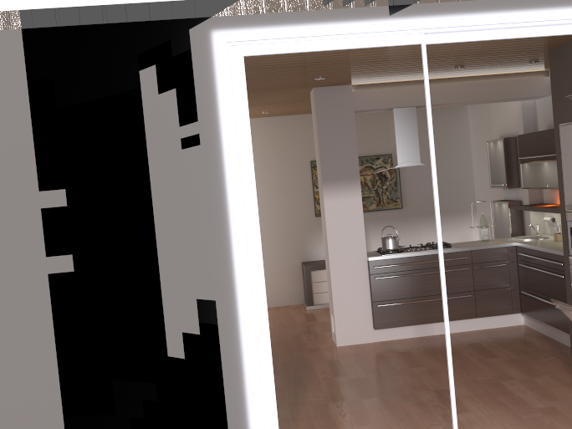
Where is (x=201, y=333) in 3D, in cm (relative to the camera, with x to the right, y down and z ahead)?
(-47, 66, 419)

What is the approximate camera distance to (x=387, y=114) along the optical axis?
1063 cm

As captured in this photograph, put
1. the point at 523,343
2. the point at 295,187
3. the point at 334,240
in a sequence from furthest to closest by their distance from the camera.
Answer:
the point at 295,187
the point at 334,240
the point at 523,343

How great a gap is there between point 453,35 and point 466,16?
0.13 metres

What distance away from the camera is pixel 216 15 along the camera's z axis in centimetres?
413

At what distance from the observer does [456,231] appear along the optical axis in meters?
10.8

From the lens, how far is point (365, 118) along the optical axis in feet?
34.8

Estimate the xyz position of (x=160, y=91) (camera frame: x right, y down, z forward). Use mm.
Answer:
(-689, -676, 4127)

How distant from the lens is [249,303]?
4203mm

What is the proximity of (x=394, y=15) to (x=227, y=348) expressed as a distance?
2108 millimetres

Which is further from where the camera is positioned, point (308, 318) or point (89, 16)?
point (308, 318)

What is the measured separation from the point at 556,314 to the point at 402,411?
2246 millimetres

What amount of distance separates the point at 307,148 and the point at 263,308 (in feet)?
21.5

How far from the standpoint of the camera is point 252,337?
4.21 metres

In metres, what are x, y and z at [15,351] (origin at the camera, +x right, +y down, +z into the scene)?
(-1.47, 0.75, 4.14)

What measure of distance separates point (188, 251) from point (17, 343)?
40.9 inches

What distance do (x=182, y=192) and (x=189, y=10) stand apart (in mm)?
1004

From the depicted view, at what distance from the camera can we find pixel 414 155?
7779mm

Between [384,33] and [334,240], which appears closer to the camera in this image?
[384,33]

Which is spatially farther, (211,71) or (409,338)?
(409,338)

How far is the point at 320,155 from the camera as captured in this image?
25.1ft

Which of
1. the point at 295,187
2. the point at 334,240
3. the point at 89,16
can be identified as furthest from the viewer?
the point at 295,187

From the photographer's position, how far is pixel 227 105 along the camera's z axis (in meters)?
4.15
